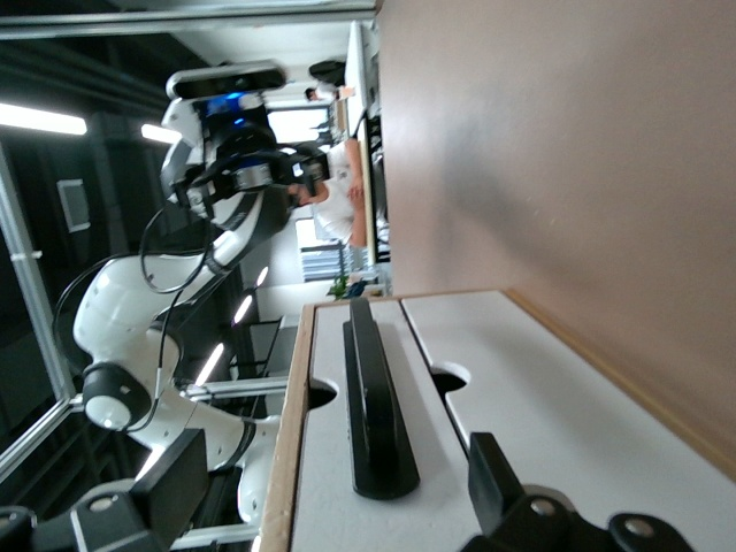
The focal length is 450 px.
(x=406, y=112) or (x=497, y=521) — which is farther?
(x=406, y=112)

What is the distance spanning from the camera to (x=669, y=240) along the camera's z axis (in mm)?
224

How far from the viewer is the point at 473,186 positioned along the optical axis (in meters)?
0.536

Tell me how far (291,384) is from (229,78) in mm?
366

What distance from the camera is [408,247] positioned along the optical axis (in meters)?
1.063

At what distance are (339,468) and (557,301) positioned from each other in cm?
22.9

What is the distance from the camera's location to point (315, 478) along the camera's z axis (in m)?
0.197

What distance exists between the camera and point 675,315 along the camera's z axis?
0.224 m

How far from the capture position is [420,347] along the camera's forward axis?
12.88 inches

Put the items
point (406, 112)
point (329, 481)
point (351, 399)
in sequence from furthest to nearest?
point (406, 112) → point (351, 399) → point (329, 481)

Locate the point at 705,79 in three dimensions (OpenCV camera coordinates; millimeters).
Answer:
(148, -88, 195)

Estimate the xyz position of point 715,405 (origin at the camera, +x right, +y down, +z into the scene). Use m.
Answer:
(0.160, 0.059, 0.204)

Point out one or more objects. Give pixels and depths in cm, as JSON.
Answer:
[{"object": "handle", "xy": [375, 404], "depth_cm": 19.8}]

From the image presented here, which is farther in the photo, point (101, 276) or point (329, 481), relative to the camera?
point (101, 276)

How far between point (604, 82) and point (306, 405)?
10.38 inches

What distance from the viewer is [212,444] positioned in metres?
0.868

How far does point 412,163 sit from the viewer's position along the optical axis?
93.1 cm

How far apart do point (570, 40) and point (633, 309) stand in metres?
0.184
